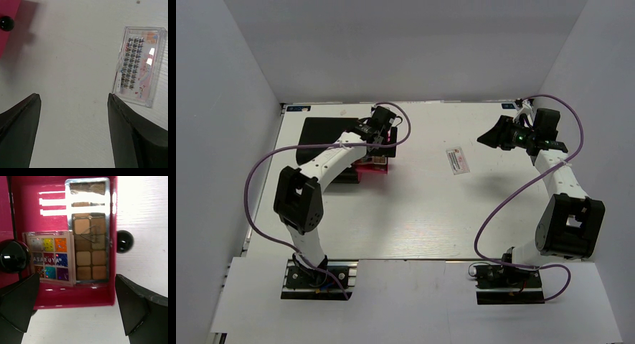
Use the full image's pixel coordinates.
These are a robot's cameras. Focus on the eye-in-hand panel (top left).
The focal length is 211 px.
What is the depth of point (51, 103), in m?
0.42
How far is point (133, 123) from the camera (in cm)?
9.2
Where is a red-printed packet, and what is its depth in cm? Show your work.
Pixel: (138, 65)
Opposite edges: (130, 102), (147, 27)
Size in the image = √((147 - 130)² + (102 - 27)²) = 77 px
Actual size ≈ 12.0 cm
Depth = focal length × actual size / size in the image = 211 × 12.0 / 77 = 32.9 cm
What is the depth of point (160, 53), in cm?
31.0
